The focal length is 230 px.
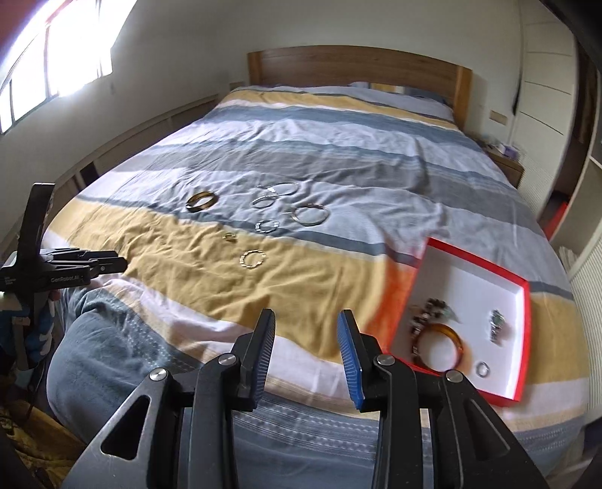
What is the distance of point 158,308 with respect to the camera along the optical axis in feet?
0.934

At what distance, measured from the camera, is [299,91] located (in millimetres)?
1333

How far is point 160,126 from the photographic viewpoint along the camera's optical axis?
4.588 feet

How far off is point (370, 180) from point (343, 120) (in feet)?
2.103

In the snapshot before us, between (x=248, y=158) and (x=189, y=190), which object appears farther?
(x=248, y=158)

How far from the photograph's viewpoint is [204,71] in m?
1.531

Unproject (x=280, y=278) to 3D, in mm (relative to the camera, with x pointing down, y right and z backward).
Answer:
(32, -37, -334)

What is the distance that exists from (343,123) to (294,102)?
0.585 meters

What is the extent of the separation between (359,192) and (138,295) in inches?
18.23

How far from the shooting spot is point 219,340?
0.262m

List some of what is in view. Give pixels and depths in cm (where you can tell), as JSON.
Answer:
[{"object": "red tray", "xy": [524, 324]}, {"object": "watch", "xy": [497, 324], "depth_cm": 23.7}]

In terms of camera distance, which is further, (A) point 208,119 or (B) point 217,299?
(A) point 208,119

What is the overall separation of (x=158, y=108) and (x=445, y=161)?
1.985m

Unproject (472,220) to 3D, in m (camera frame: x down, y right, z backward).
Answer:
(-0.078, 0.359, -0.404)

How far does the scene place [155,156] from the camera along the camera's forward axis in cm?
76.8

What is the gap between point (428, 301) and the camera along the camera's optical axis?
0.292m

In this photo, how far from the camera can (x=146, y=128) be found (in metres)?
1.284

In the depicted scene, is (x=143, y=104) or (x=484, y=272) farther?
(x=143, y=104)
